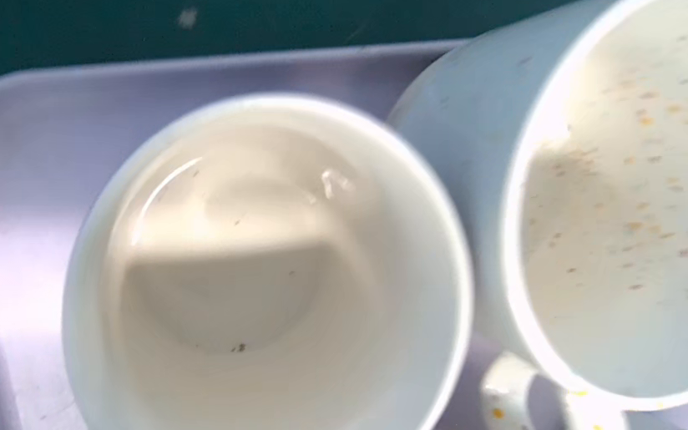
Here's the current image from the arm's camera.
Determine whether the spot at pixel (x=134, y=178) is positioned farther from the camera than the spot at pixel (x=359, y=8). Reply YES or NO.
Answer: NO
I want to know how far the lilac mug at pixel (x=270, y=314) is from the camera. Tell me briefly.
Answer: The lilac mug at pixel (x=270, y=314) sits about 194 mm away.
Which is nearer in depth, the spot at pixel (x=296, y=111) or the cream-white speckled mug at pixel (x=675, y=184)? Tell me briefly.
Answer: Looks like the spot at pixel (x=296, y=111).
